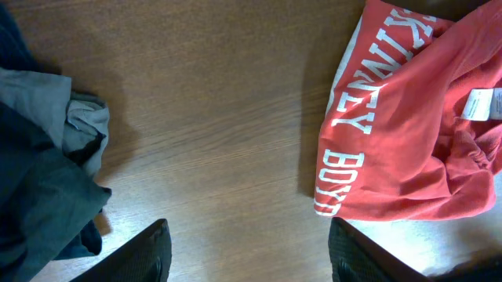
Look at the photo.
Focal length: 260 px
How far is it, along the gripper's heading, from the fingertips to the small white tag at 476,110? 7.1 inches
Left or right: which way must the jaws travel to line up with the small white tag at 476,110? right
